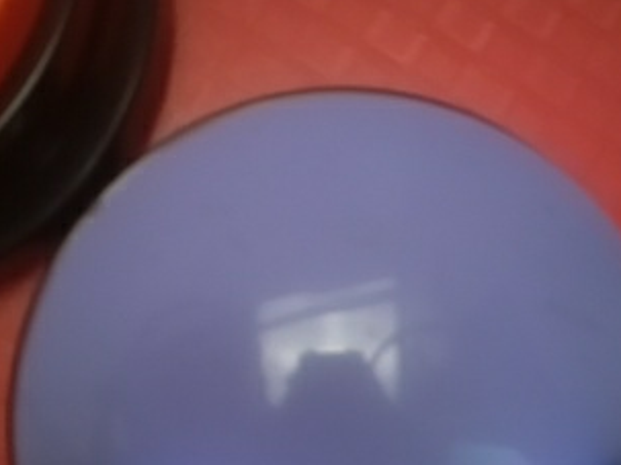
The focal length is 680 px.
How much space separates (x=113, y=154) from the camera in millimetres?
95

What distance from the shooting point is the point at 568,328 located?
70 millimetres

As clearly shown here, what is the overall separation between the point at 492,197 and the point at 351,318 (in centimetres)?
2.0

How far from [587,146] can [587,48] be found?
0.016m

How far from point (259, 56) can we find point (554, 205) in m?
0.053

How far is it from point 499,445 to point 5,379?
70mm

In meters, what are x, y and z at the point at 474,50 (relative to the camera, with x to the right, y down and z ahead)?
(0.026, -0.029, 0.108)

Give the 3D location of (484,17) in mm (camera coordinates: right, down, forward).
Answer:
(27, -34, 109)

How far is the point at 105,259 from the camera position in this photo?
0.226 feet

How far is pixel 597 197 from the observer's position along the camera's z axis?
0.343 ft

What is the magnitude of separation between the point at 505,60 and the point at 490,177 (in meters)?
0.044

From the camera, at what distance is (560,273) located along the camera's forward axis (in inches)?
2.82

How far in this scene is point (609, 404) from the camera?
70mm

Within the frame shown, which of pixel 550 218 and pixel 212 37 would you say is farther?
pixel 212 37

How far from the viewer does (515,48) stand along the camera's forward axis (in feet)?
0.356

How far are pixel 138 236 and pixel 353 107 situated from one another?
2.5 cm

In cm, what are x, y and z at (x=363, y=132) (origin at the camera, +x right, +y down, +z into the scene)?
(0.5, -1.0, 7.0)

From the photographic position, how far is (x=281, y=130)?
71 mm

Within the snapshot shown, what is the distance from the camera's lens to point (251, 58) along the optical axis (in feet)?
0.347
